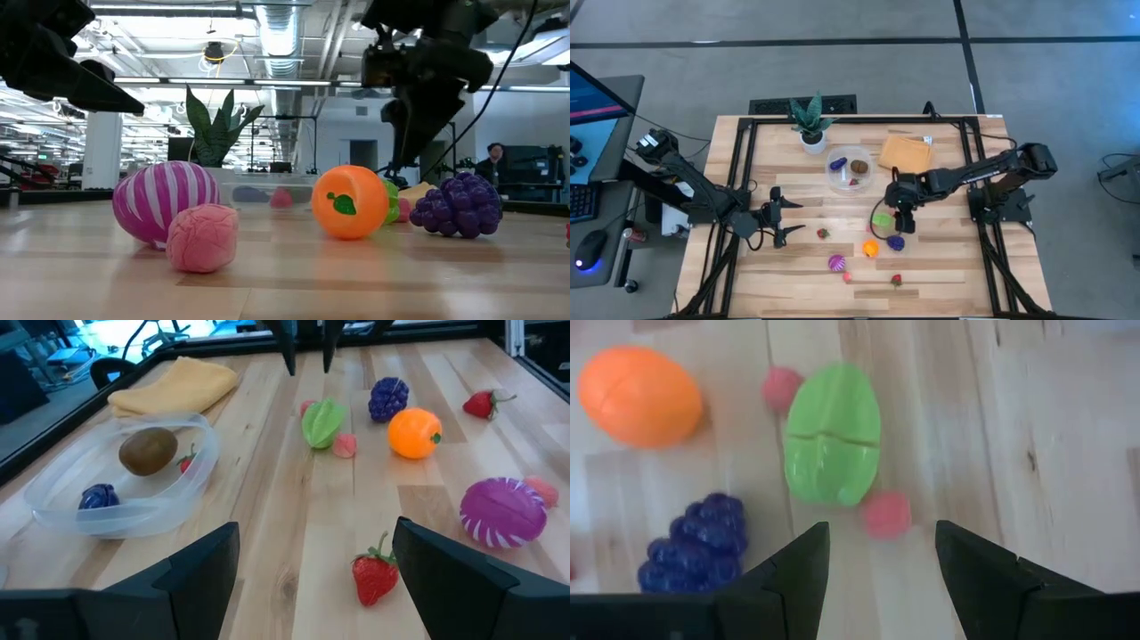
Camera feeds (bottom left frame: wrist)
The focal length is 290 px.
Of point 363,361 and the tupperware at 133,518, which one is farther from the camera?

Point 363,361

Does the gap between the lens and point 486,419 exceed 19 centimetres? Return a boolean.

True

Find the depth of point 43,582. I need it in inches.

9.9 inches

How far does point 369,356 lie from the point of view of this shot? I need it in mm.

568 millimetres

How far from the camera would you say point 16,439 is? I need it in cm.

239.1 centimetres

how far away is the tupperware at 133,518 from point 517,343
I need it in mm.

646 millimetres

